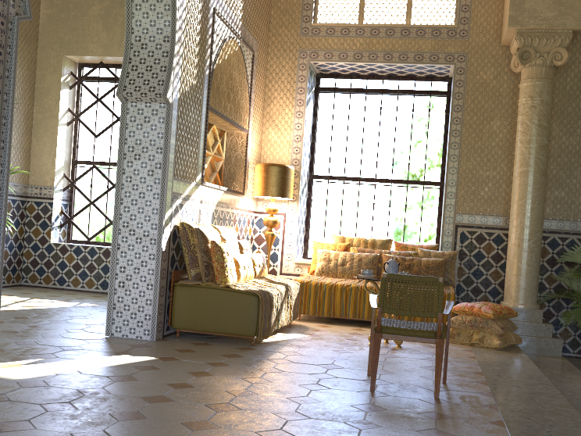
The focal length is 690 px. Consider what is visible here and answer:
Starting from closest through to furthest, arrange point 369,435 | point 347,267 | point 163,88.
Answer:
point 369,435 → point 163,88 → point 347,267

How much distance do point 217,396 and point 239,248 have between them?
495 cm

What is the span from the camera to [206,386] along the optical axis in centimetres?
663

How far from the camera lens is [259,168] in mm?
12838

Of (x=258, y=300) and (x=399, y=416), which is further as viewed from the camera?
(x=258, y=300)

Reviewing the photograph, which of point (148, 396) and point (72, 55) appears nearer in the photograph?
point (148, 396)

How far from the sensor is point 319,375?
7547 mm

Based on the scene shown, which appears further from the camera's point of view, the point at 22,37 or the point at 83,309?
the point at 22,37

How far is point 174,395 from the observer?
617 centimetres

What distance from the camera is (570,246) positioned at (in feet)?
41.8

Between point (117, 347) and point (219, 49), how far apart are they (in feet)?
16.4

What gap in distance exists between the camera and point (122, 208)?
359 inches

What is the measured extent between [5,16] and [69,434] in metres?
3.28

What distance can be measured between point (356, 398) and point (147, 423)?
2.20 metres

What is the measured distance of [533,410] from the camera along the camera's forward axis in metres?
6.61

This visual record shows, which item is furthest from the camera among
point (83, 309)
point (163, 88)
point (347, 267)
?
point (347, 267)

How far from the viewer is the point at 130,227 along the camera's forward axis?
357 inches

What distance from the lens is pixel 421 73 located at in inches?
555

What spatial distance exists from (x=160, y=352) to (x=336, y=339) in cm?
306

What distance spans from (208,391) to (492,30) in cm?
966

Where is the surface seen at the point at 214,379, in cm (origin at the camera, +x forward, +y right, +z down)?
(696, -77, 164)

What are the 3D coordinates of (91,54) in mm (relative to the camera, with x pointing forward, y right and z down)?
(14744, -4192, -3445)

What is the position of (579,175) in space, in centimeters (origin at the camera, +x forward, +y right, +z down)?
(1277, 533, -78)
